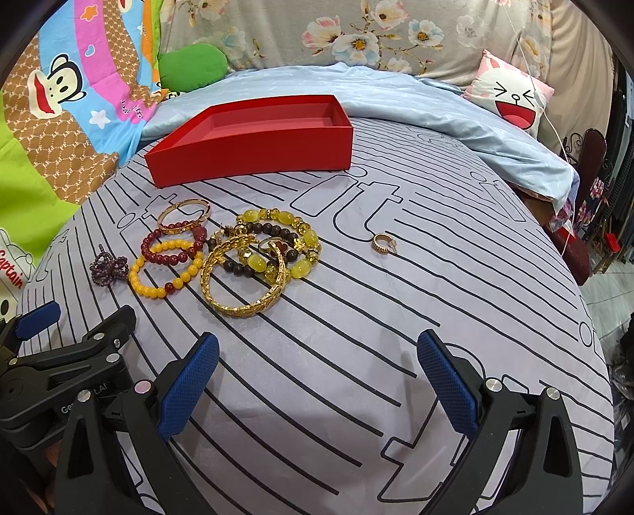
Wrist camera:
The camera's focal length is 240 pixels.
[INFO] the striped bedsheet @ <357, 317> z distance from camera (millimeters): 141
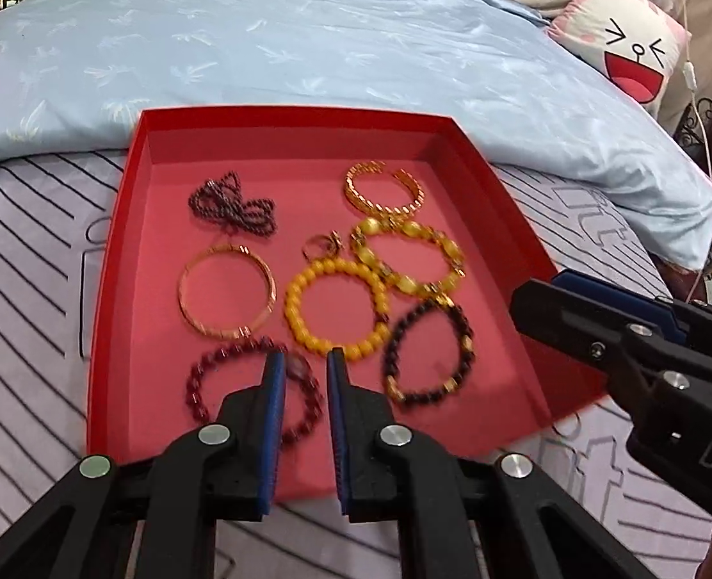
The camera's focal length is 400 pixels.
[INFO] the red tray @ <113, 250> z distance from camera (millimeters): 160
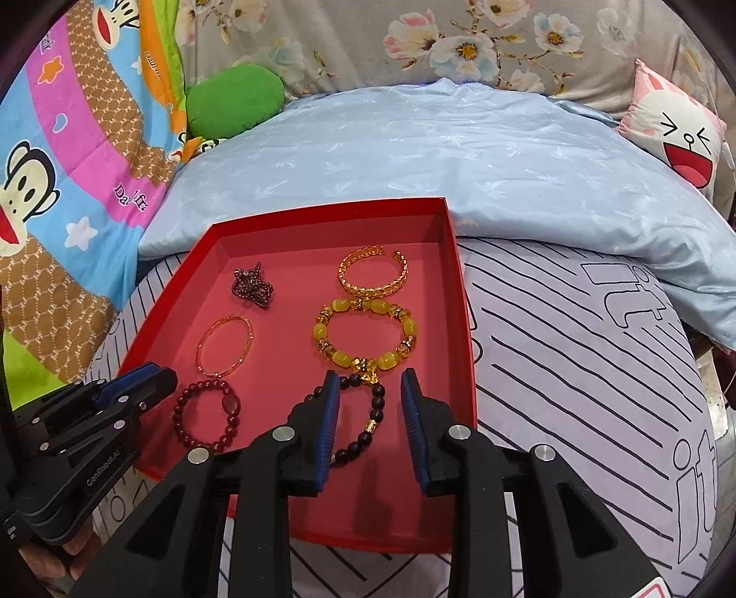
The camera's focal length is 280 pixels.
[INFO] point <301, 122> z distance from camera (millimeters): 573
